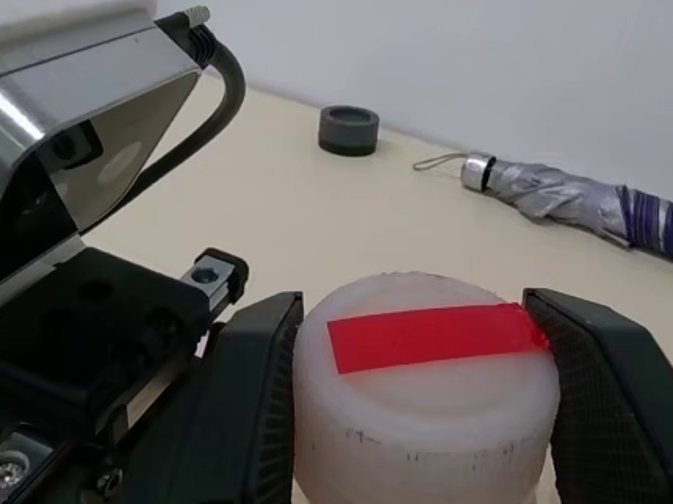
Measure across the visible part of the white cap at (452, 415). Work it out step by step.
Physical size ≈ 3.5 cm
Edges: (296, 415), (554, 415)
Size in pixels = 554 - 296 = 258 px
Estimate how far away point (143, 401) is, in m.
0.119
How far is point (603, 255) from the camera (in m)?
0.525
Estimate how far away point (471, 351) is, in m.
0.086
